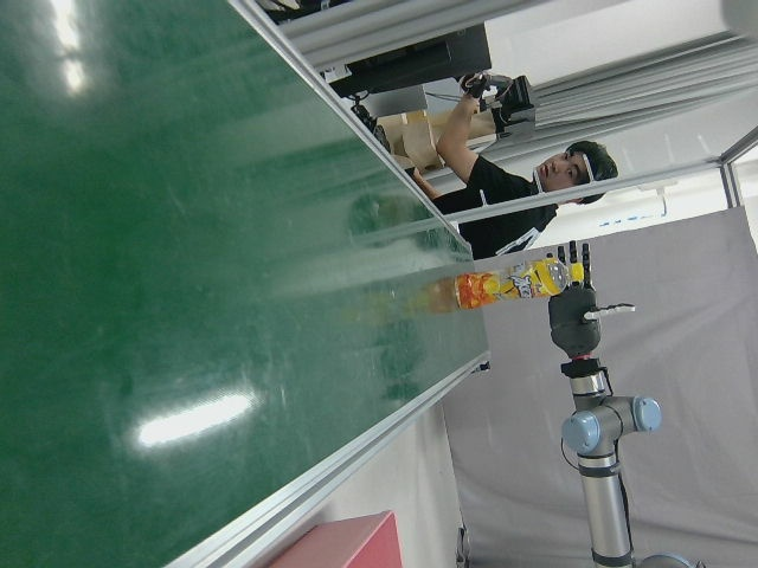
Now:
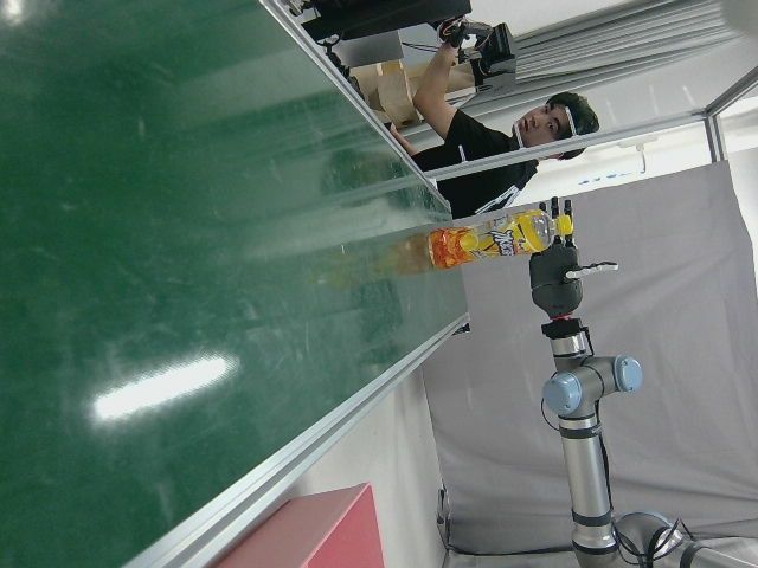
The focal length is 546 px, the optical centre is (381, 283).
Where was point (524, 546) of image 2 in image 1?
out of view
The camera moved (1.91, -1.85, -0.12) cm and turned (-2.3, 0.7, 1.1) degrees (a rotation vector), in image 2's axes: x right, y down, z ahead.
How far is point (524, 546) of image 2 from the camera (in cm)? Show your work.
In image 1: out of view, so can't triangulate
Depth ≈ 156.7 cm
